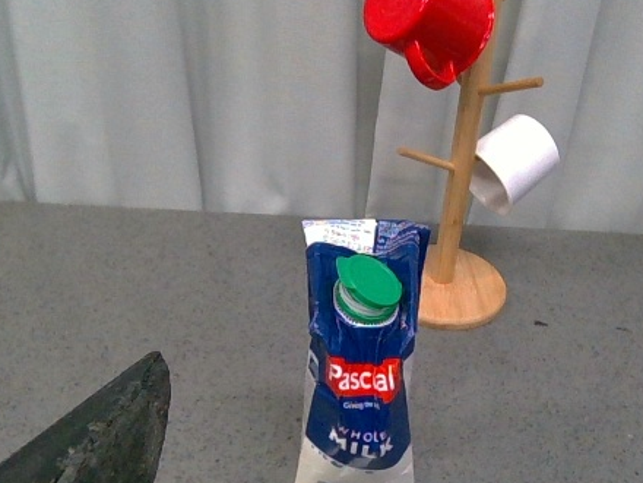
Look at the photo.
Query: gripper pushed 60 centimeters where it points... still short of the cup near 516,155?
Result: No
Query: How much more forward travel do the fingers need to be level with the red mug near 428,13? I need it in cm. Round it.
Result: 34 centimeters
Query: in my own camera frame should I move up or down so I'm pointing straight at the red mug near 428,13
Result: Up
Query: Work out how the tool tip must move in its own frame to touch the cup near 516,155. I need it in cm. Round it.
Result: Right 13 centimeters / down 10 centimeters / forward 41 centimeters
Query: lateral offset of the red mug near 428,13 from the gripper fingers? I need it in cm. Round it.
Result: Right 4 centimeters
